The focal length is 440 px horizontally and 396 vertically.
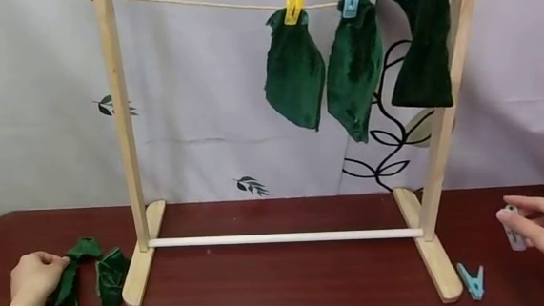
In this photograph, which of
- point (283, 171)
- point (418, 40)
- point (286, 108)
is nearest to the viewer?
point (418, 40)

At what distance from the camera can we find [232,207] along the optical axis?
2.580 feet

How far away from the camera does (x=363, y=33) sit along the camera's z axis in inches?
18.12

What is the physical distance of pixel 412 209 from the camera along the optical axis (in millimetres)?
753

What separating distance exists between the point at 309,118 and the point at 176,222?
348 mm

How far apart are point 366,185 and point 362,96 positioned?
1.031 feet

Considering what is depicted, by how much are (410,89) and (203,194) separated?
0.42 meters

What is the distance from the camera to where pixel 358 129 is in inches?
21.00

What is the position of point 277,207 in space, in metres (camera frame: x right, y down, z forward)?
(0.008, 0.103, 0.777)

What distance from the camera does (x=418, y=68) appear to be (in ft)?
1.58

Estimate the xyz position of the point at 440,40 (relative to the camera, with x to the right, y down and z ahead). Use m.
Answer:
(0.168, -0.126, 0.466)

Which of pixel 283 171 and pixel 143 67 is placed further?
pixel 283 171

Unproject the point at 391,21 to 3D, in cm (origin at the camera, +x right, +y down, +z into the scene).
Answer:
(15.5, -19.2, 59.4)

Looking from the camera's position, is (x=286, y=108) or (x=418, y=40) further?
(x=286, y=108)

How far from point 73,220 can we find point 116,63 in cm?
47.0

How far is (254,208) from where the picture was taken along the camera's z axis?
780 millimetres

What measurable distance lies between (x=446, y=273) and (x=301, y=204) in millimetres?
246

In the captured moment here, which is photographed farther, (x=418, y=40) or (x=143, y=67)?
(x=143, y=67)

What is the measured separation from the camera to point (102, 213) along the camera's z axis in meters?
0.83

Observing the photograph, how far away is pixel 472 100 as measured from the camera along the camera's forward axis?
64.0 cm

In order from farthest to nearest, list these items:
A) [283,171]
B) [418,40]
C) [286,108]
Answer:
[283,171] → [286,108] → [418,40]

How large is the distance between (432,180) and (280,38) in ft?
0.96

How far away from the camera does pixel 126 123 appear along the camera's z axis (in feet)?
1.70
